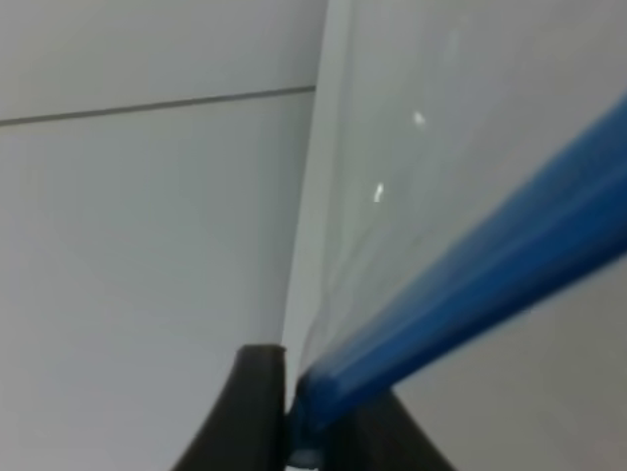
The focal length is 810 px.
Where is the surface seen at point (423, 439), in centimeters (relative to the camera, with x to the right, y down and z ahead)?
(1.2, 2.3, 9.3)

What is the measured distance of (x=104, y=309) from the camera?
1.042 ft

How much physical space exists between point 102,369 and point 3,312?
46mm

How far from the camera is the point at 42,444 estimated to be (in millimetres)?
338

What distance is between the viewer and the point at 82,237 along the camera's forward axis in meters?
0.31

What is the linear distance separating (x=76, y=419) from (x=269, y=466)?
264 millimetres

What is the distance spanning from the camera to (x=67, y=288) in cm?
32.0

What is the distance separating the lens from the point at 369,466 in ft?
0.29

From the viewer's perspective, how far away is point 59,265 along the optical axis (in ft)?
1.04

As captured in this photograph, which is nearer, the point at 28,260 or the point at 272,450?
the point at 272,450

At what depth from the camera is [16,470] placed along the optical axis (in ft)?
1.12

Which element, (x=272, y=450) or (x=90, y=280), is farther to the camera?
(x=90, y=280)

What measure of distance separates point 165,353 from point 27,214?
0.08 meters

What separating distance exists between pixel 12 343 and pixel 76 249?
4.8cm

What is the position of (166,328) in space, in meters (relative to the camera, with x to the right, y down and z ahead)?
(-0.055, 0.035, 0.305)

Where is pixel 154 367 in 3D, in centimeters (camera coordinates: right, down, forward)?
(-6.1, 5.1, 31.3)

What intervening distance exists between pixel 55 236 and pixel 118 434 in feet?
0.28

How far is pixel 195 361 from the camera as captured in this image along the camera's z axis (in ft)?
0.98

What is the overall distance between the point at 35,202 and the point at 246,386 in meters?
0.23

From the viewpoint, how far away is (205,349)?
29.4cm

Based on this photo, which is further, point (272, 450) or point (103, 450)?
point (103, 450)
